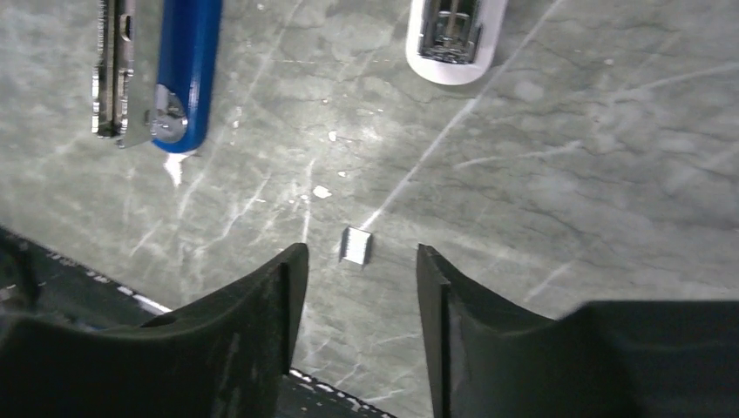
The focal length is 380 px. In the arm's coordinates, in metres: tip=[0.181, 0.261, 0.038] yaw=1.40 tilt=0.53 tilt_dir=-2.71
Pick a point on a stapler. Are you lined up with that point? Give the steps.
Stapler: pixel (158, 34)
Going straight down, the gripper lands at: (385, 219)
Gap right in the picture ≈ -0.086 m
Gap up in the picture ≈ 0.079 m
Picture right, in the arm's axes = (cos(yaw), sin(yaw)) = (cos(1.40), sin(1.40)) = (0.170, 0.985)
Picture up, in the arm's axes = (-sin(yaw), cos(yaw)) = (-0.985, 0.170)
Move = gap right · picture right + gap up · picture up = -0.086 · (0.170, 0.985) + 0.079 · (-0.985, 0.170) = (-0.092, -0.071) m
Goal = tip + move = (0.181, 0.261) + (-0.092, -0.071) = (0.089, 0.190) m
Length of the move = √((-0.092)² + (-0.071)²) = 0.116 m
Lined up (within 0.02 m)? 0.116 ≥ 0.02, so no
